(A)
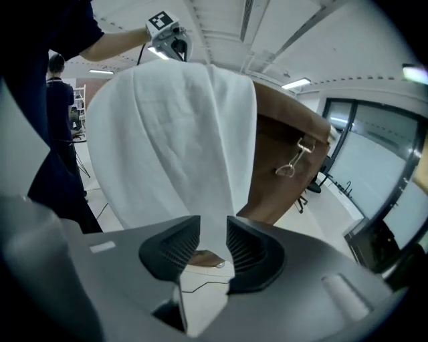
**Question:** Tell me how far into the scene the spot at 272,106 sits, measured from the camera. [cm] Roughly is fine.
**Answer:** 9 centimeters

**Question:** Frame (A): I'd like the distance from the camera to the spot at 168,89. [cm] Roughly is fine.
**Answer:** 10 centimeters

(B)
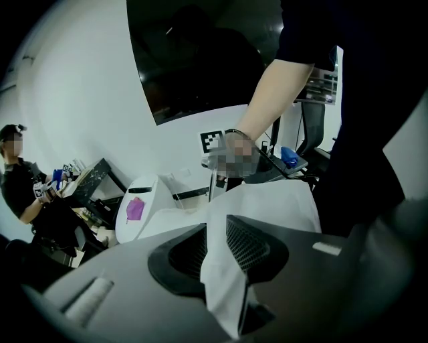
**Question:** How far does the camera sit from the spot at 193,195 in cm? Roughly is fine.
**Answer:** 123 centimeters

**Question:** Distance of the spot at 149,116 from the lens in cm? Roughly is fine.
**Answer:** 65 centimeters

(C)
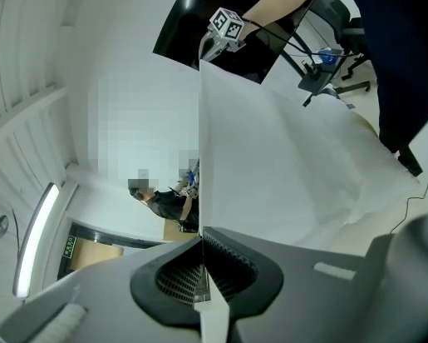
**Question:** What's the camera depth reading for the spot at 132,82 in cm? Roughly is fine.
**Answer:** 90 centimeters

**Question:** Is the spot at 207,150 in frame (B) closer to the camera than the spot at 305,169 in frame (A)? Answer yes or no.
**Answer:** no

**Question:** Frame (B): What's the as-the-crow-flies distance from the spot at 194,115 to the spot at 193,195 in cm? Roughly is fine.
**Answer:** 91 centimeters

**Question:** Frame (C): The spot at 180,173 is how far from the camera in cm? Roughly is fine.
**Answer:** 191 centimeters

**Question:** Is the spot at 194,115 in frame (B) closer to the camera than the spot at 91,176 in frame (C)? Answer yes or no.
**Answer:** yes

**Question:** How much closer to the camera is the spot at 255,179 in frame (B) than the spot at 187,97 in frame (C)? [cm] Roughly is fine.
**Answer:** 57 centimeters

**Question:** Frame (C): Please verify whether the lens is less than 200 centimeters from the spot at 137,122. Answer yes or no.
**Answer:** yes

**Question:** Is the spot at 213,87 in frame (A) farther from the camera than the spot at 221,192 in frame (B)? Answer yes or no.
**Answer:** no

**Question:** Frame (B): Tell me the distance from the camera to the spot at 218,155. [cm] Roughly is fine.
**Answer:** 21 centimeters

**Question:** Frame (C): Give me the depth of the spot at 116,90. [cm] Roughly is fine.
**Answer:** 90 centimeters

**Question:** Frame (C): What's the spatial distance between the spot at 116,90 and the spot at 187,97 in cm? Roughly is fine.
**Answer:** 74 centimeters

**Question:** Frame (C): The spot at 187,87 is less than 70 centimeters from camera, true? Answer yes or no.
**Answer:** no

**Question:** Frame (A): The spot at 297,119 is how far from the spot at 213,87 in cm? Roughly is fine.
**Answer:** 10 centimeters

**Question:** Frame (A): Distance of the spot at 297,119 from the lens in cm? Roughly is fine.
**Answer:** 9 centimeters

